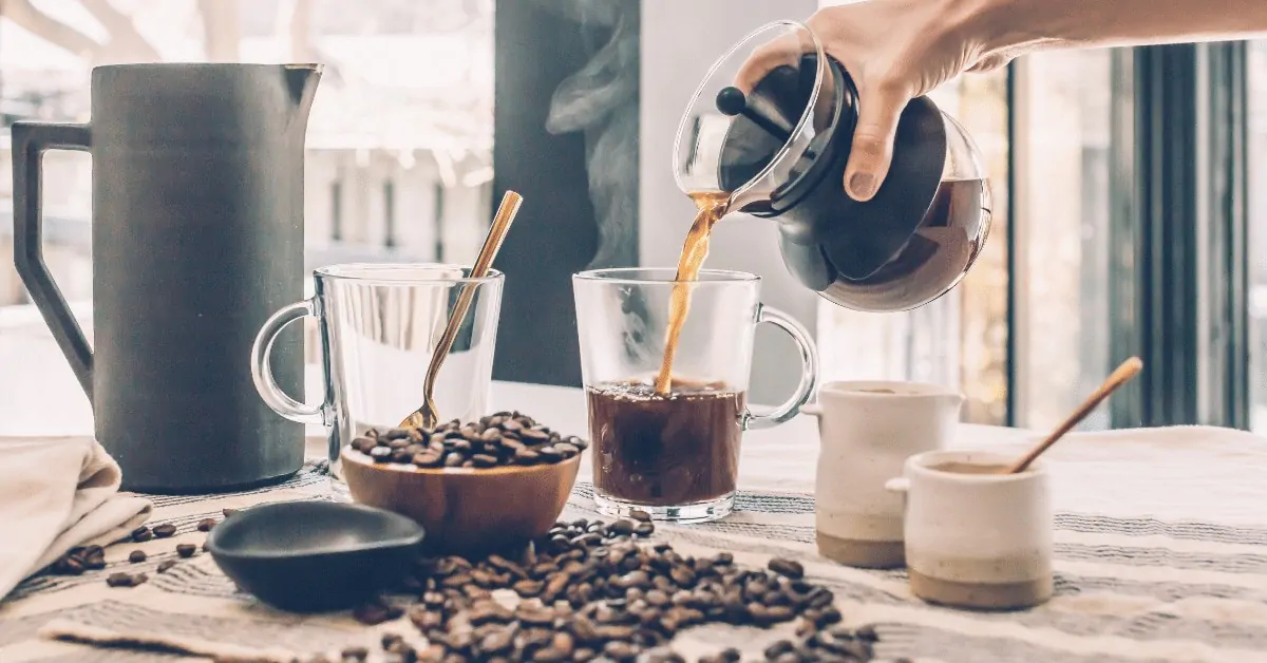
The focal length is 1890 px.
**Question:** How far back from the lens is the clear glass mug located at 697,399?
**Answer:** 34.3 inches

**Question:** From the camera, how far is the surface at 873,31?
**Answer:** 36.8 inches

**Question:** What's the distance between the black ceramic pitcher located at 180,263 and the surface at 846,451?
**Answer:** 13.3 inches

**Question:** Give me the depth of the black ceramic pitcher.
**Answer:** 35.9 inches

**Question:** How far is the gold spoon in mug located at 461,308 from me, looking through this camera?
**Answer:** 34.5 inches

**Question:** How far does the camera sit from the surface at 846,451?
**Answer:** 31.8 inches

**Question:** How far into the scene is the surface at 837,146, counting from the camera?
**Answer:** 33.0 inches

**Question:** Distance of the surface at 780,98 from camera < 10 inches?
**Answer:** No

